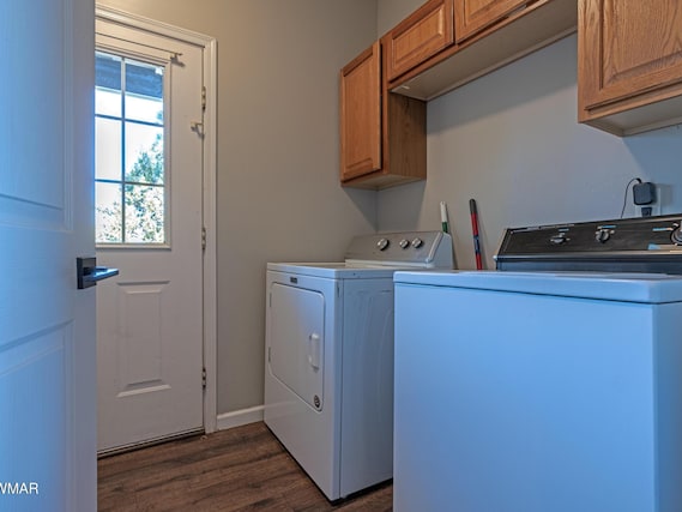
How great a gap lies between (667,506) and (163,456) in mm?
1894

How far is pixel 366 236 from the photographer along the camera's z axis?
92.6 inches

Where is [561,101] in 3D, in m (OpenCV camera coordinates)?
(0.91, -0.64, 1.56)

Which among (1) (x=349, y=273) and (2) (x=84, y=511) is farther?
(1) (x=349, y=273)

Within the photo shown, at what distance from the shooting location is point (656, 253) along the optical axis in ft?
3.66

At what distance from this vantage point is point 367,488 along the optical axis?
5.04 ft

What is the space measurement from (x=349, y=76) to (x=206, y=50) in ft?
2.80

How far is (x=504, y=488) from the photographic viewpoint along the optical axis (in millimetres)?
859

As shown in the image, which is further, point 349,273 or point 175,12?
point 175,12

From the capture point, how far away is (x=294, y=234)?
2.28m

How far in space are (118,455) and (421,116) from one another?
2.42 metres

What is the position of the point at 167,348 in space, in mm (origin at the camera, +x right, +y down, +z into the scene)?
(-924, 489, 1907)

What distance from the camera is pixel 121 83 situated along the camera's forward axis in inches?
70.8

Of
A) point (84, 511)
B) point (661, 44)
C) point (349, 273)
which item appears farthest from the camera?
point (349, 273)

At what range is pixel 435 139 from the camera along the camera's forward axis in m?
2.14

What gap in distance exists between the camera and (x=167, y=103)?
74.8 inches

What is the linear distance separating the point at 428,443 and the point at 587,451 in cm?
42

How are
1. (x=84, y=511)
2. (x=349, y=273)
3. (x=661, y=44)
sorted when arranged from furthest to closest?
(x=349, y=273)
(x=661, y=44)
(x=84, y=511)

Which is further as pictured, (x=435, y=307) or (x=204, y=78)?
(x=204, y=78)

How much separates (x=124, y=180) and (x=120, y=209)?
15cm

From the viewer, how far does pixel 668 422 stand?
2.15ft

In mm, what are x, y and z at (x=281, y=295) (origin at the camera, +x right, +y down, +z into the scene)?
(-313, 205, 1889)

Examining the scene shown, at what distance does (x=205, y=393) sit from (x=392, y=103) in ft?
6.29
